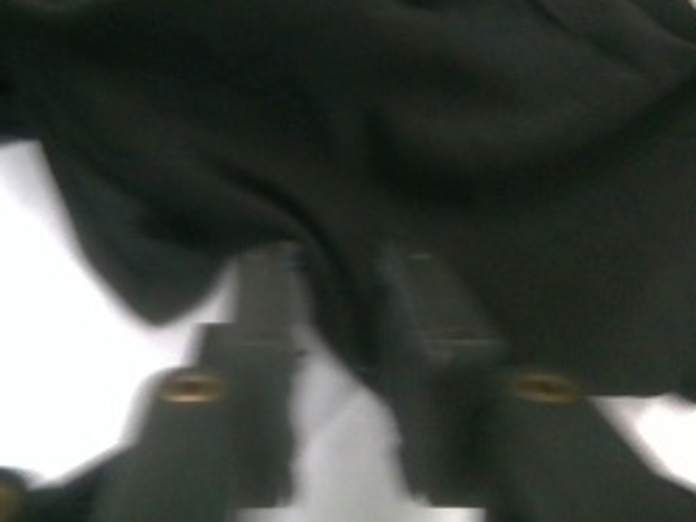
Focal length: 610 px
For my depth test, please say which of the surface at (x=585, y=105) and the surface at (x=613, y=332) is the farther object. The surface at (x=585, y=105)
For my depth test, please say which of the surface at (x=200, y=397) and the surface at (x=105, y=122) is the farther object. The surface at (x=105, y=122)
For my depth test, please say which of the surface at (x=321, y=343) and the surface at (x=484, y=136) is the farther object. The surface at (x=484, y=136)
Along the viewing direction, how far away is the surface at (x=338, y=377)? 10.4 centimeters
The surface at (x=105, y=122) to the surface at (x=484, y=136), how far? 8.8 centimeters
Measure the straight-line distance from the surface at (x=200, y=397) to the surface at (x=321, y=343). 4.0 centimeters
